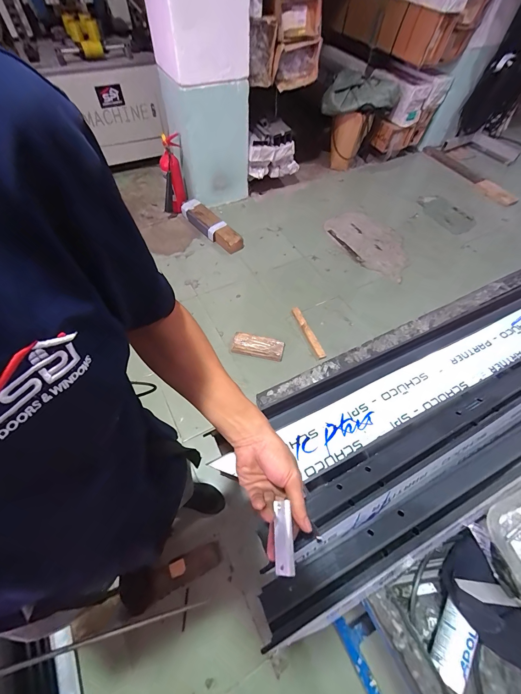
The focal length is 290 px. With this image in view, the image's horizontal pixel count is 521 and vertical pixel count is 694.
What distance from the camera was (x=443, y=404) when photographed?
0.560 meters

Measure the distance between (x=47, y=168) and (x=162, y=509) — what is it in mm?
462

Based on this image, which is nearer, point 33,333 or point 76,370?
point 33,333

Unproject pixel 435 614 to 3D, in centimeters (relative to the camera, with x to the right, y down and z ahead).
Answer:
(31.3, 48.0, 52.3)

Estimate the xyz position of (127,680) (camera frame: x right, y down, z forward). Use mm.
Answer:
(-444, 1117, 977)

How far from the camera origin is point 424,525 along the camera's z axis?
444mm

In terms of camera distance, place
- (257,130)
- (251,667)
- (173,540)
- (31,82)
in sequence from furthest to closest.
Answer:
(257,130) → (173,540) → (251,667) → (31,82)

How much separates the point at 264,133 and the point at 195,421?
82.77 inches

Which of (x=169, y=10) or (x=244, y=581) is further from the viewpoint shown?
(x=169, y=10)

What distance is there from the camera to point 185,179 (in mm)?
2218

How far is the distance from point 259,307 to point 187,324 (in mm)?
1478

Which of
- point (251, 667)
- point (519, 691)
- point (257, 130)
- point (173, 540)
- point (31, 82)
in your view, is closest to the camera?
point (31, 82)

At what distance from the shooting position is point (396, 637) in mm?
431

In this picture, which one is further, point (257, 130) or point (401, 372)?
point (257, 130)

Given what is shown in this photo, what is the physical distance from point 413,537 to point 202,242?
6.677ft

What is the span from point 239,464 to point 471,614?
0.463 m

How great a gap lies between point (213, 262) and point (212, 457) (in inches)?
52.09

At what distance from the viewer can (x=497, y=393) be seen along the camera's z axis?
578 millimetres

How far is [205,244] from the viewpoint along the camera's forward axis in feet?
6.808

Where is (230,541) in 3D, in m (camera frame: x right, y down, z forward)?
(-0.119, 0.768, 1.156)

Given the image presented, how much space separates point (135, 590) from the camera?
3.433ft

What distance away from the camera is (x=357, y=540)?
448mm

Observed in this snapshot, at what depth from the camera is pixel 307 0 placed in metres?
1.763
